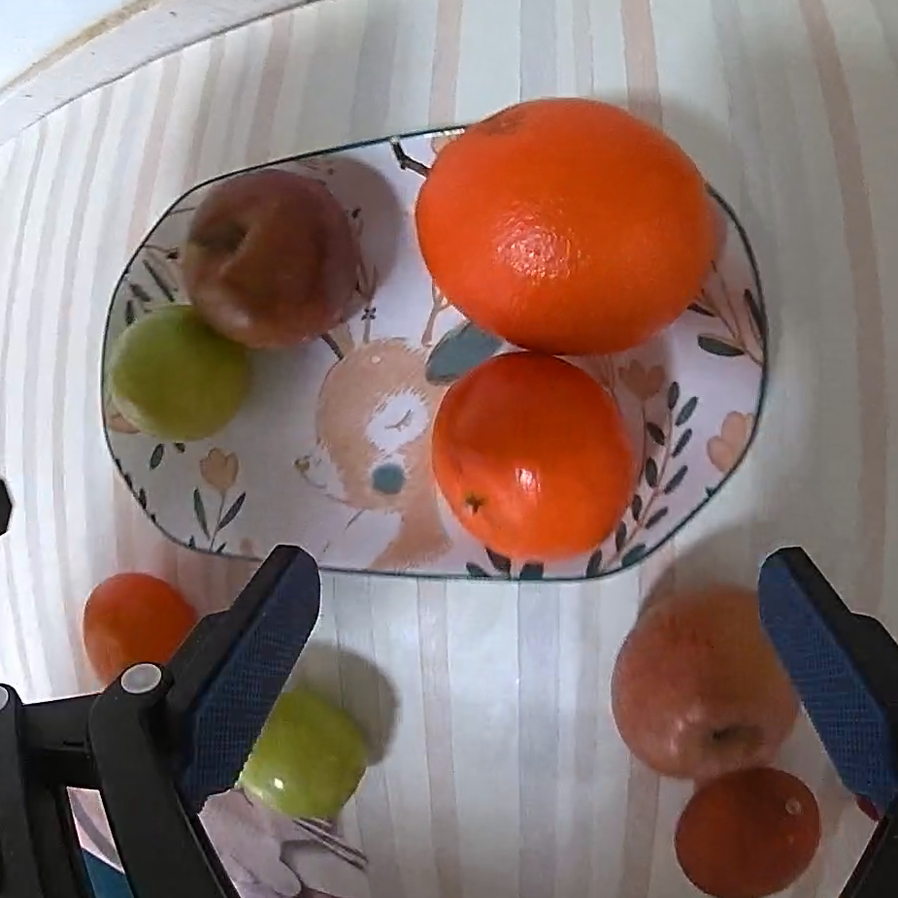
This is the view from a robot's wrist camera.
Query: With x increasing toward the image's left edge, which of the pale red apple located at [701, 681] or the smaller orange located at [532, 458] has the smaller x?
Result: The pale red apple.
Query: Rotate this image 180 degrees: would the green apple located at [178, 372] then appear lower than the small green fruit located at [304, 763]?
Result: Yes.
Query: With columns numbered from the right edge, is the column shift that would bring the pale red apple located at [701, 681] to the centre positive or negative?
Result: Positive.
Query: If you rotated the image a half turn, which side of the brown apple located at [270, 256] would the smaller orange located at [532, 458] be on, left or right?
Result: Left.
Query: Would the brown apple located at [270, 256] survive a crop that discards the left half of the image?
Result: No.
